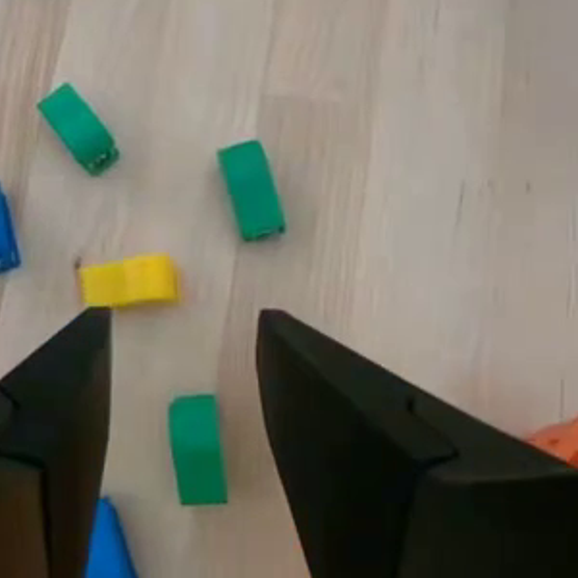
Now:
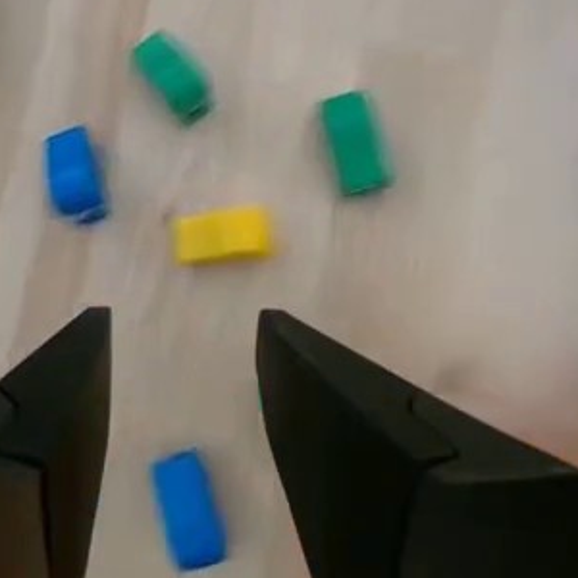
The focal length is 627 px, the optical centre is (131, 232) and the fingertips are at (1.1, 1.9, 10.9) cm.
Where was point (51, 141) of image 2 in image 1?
out of view
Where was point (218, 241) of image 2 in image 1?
[126, 288]
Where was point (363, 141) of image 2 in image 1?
[259, 188]
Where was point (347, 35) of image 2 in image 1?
[245, 87]
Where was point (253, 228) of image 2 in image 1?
[159, 275]
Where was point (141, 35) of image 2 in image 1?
[49, 88]
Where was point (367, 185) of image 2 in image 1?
[264, 231]
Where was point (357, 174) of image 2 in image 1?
[254, 220]
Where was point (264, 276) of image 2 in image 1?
[172, 321]
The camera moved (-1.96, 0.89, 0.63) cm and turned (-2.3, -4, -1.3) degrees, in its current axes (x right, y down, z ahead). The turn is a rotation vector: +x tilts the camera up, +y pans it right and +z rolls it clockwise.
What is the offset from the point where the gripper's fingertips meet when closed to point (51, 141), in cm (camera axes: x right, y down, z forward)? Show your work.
Same point in image 1: out of view, so can't triangulate
Estimated depth ~ 25.8 cm
Right of the camera = (x - centre x) * depth / focal length = (51 - 131) * 25.8 / 627 = -3.3 cm
Down from the camera = (y - centre y) * depth / focal length = (141 - 232) * 25.8 / 627 = -3.7 cm
From the fingertips = (right, down, depth) - fingertips = (-3.3, -3.7, 25.8) - (1.1, 1.9, 10.9) = (-4.4, -5.6, 14.9) cm
Would the fingertips close on that exact spot? no
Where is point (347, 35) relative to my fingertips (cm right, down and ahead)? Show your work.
Same point in image 1: (245, 87)
Lens distortion: small
Corrected for the turn = (245, 87) rotated by (2.3, 4, 1.3) degrees = (296, 61)
Disparity in x = 296 - 347 = -51 px
Pixels from centre = 296 - 131 = 165 px
Depth = (focal length * move right - pixels from centre * move ahead) / disparity = (627 * (-1.96) - 165 * 0.63) / (-51) = (-1228.92 - 103.95) / (-51) = -1332.87 / (-51) = 26.1 cm
Right of the camera = (x - centre x) * depth / focal length = (347 - 131) * 26.1 / 627 = 9.0 cm
Down from the camera = (y - centre y) * depth / focal length = (35 - 232) * 26.1 / 627 = -8.2 cm
From the fingertips = (right, down, depth) - fingertips = (9.0, -8.2, 26.1) - (1.1, 1.9, 10.9) = (7.9, -10.1, 15.2) cm
Would the fingertips close on that exact spot? no
